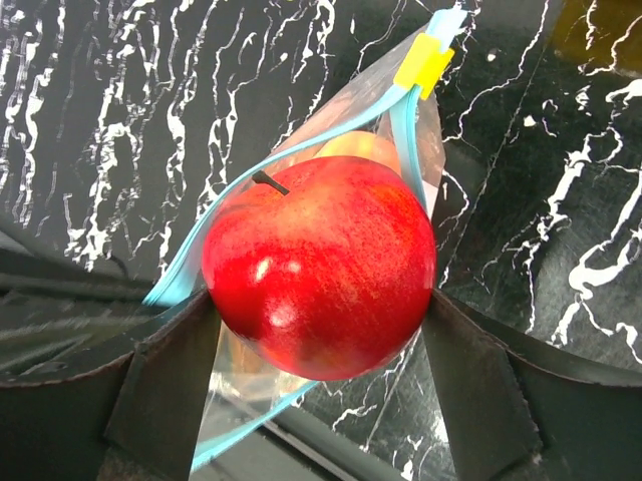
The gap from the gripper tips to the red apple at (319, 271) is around 39 millimetres.
